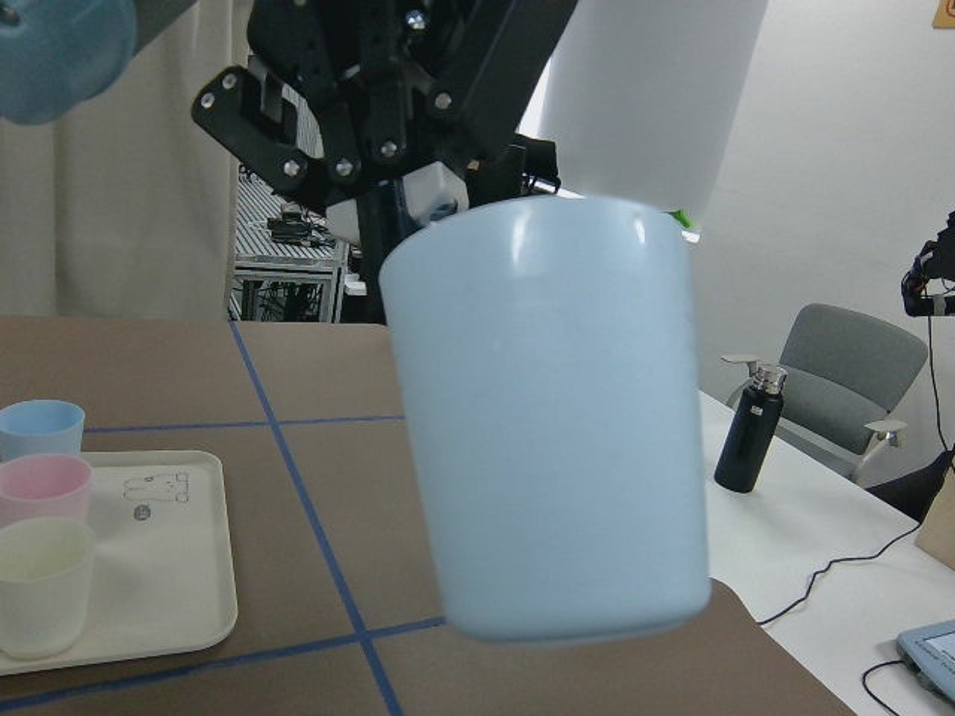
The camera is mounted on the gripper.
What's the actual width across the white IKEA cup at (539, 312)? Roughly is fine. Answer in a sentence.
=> From the image, the width of the white IKEA cup at (539, 312) is estimated at 9 cm.
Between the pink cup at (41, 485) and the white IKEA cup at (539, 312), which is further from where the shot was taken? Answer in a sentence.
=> From the camera's viewpoint, the farther of the white IKEA cup at (539, 312) and the pink cup at (41, 485) is the pink cup.
